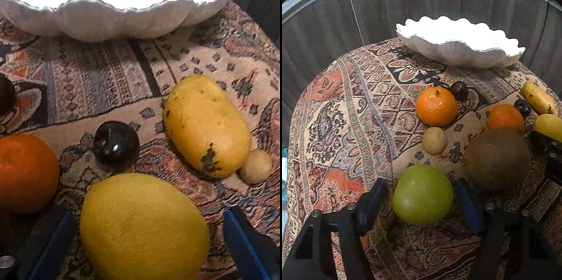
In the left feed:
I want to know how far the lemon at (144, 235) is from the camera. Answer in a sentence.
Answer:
The depth of the lemon at (144, 235) is 8.8 centimeters.
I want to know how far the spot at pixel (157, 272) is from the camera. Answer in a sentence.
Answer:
The depth of the spot at pixel (157, 272) is 8.5 centimeters.
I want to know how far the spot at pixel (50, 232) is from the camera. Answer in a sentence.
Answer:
The depth of the spot at pixel (50, 232) is 8.4 centimeters.
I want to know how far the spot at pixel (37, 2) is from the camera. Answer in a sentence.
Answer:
The depth of the spot at pixel (37, 2) is 24.0 centimeters.
